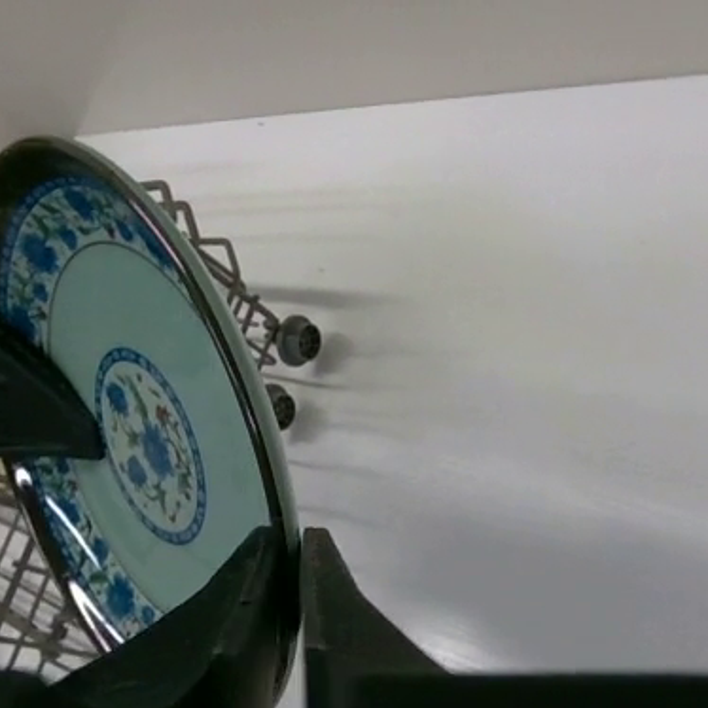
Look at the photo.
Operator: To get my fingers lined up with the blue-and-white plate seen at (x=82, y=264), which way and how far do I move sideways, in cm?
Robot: 5.2 to the left
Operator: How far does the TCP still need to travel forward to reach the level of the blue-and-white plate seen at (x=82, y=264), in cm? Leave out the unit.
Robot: 6.8
